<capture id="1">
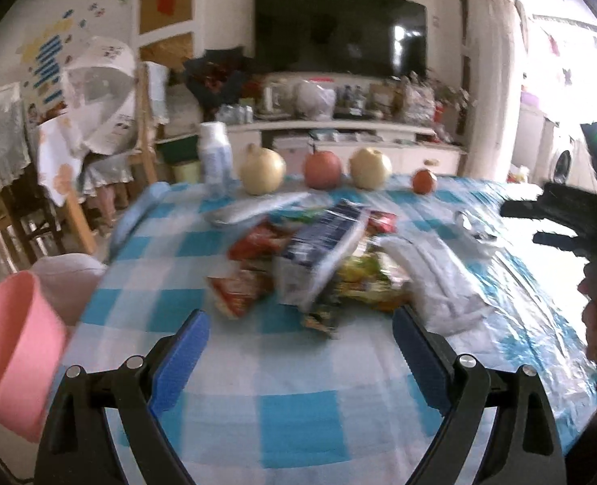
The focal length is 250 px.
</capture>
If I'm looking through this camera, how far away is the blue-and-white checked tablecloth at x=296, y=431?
12.9 cm
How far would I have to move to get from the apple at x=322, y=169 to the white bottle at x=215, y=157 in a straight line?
18.3 cm
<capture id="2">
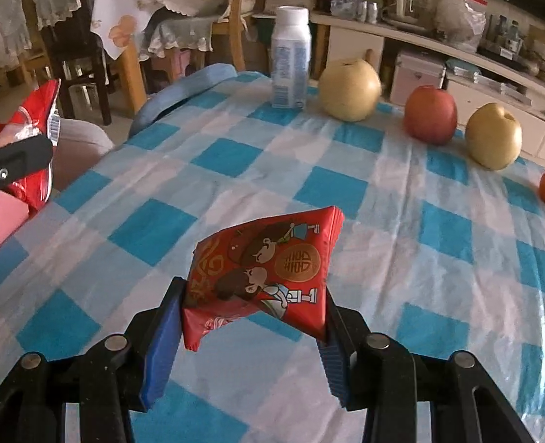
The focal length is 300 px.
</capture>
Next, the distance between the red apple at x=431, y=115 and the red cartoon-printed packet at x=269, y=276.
31.4 cm
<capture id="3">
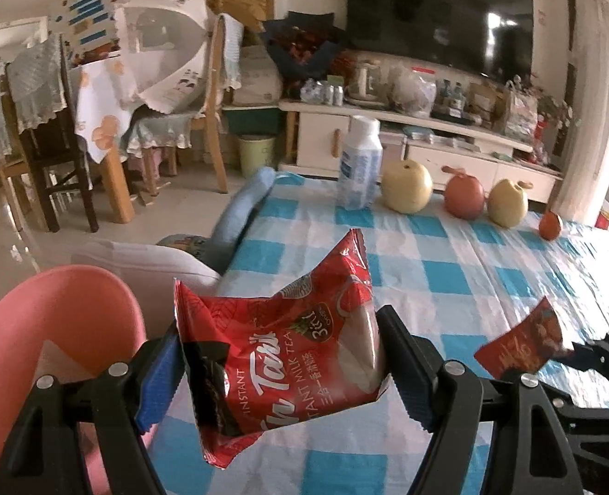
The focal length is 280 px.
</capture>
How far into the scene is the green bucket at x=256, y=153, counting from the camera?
143.4 cm
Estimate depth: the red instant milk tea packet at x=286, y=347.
9.3 cm
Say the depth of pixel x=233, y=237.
35.3 cm
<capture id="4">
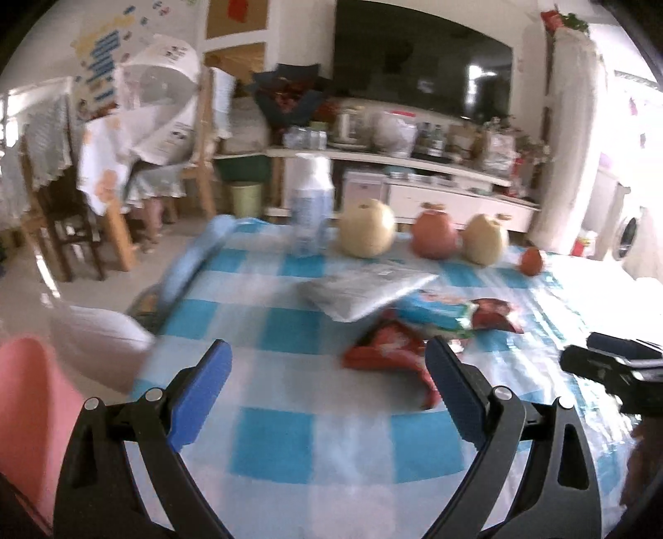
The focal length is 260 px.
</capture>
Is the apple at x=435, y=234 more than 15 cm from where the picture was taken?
yes
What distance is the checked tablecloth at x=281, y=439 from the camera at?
14.7 cm
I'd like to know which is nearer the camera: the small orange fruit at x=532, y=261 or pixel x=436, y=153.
the small orange fruit at x=532, y=261
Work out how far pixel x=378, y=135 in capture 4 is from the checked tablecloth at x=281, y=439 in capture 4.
132.8 cm
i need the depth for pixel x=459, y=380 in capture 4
7.6 cm
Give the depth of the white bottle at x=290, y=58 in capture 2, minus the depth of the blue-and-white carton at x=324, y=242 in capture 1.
12.8 cm
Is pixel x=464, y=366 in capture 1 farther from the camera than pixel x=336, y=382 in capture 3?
no
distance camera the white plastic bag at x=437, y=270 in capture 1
22.5 cm
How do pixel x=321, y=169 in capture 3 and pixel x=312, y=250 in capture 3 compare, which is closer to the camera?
pixel x=312, y=250 in capture 3
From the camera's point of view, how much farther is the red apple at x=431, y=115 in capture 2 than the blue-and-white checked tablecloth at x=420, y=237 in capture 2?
7.7 cm
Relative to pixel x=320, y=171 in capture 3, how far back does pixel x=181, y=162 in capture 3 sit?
31.2 cm
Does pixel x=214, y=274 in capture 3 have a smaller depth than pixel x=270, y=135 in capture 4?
yes
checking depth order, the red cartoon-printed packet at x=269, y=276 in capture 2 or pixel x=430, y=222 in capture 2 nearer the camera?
the red cartoon-printed packet at x=269, y=276 in capture 2
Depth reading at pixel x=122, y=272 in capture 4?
99.5 cm
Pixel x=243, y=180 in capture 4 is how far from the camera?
132.6 cm
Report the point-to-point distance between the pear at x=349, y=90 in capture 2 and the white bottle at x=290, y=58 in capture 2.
8.1 cm
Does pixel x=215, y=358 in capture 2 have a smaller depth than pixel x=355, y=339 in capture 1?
yes
